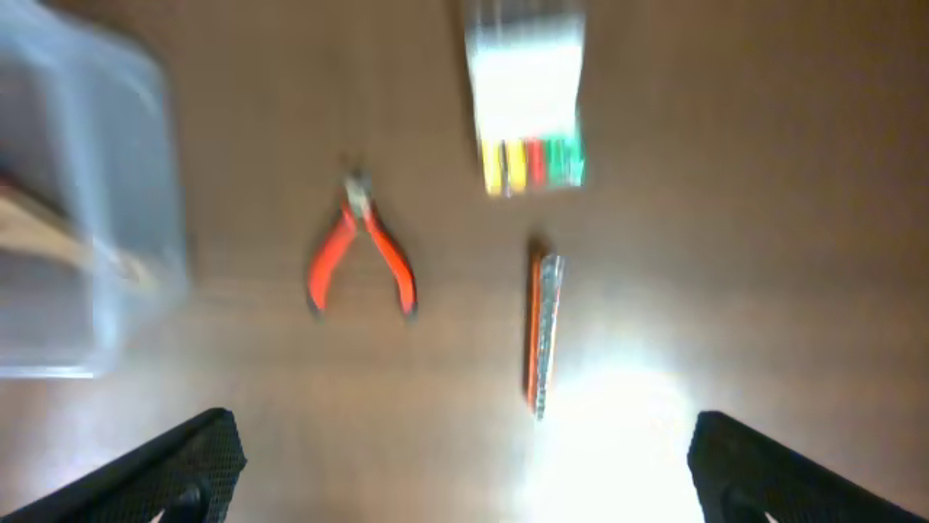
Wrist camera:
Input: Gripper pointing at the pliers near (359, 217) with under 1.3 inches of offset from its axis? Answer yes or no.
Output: No
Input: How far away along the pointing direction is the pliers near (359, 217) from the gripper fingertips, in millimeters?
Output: 233 millimeters
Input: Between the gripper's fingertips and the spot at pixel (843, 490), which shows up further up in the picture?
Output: The gripper's fingertips
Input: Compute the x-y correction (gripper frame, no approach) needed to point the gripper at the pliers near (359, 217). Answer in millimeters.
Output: Left by 71 millimeters, down by 36 millimeters
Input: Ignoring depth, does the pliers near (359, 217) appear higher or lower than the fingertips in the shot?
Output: Higher
